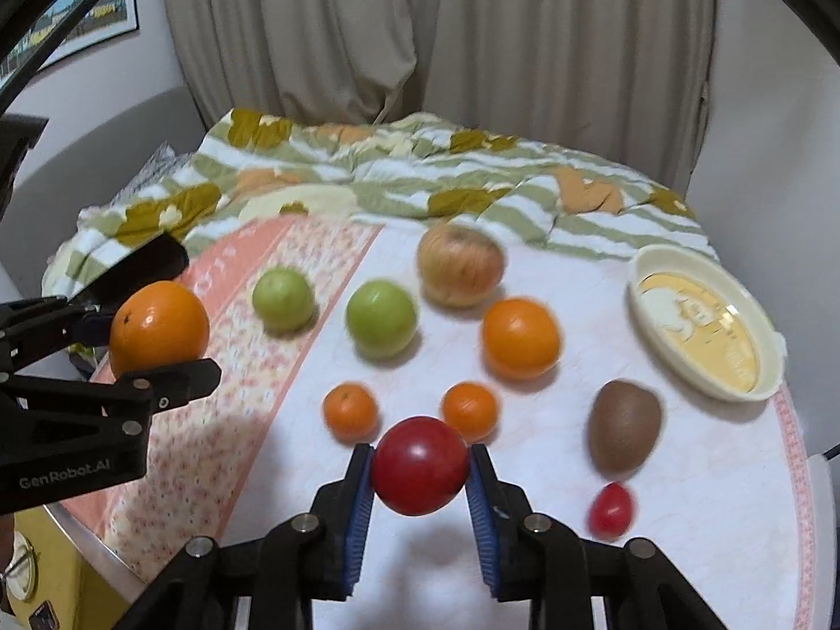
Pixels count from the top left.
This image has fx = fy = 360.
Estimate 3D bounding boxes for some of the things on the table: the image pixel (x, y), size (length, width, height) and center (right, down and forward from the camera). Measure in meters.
- red cherry tomato: [611, 514]; [0.032, 0.025, 0.022]; [0.113, 0.113, 0.164] m
- brown kiwi: [626, 419]; [0.054, 0.047, 0.039]; [0.129, 0.071, 0.193] m
- green fruit: [381, 316]; [0.045, 0.039, 0.048]; [-0.026, 0.009, 0.252] m

